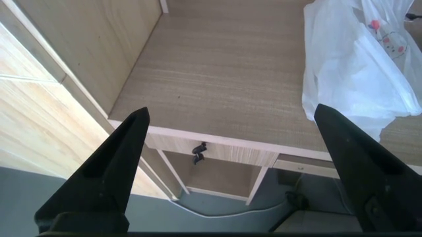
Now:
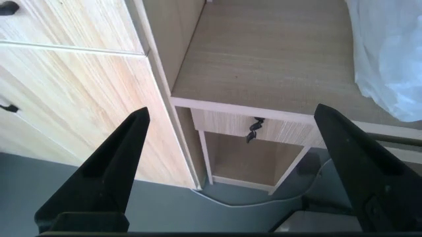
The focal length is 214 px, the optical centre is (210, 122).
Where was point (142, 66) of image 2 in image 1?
[61, 92]
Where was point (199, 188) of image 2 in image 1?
[175, 198]
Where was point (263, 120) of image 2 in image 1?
[205, 143]
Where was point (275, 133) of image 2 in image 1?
[226, 154]
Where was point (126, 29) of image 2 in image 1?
[27, 58]
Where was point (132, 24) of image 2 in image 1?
[30, 54]
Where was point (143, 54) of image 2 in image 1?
[56, 81]
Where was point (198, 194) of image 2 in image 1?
[174, 204]
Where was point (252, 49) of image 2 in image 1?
[201, 66]
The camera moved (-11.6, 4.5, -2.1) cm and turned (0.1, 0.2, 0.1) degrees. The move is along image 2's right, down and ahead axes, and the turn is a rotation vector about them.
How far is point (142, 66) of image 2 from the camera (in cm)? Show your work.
Match in image 1: (61, 92)
Lens distortion: small
Corrected for the turn = (61, 92) rotated by (-0.1, -0.2, -0.1) degrees = (60, 93)
Shift in x = 60 − 142 = -82 px
Pixels from centre = 60 − 210 = -150 px
Depth = (focal length × move right − pixels from centre × move ahead) ÷ shift = (214 × (-11.6) − (-150) × (-2.1)) ÷ (-82) = (-2482.4 − 315) ÷ (-82) = -2797.4 ÷ (-82) = 34.1 cm
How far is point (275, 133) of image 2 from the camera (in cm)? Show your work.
Match in image 1: (226, 154)
Lens distortion: small
Corrected for the turn = (226, 154) rotated by (-0.1, -0.2, -0.1) degrees = (225, 154)
Shift in x = 225 − 275 = -50 px
Pixels from centre = 225 − 210 = 15 px
Depth = (focal length × move right − pixels from centre × move ahead) ÷ shift = (214 × (-11.6) − 15 × (-2.1)) ÷ (-50) = (-2482.4 − (-31.5)) ÷ (-50) = -2450.9 ÷ (-50) = 49.0 cm
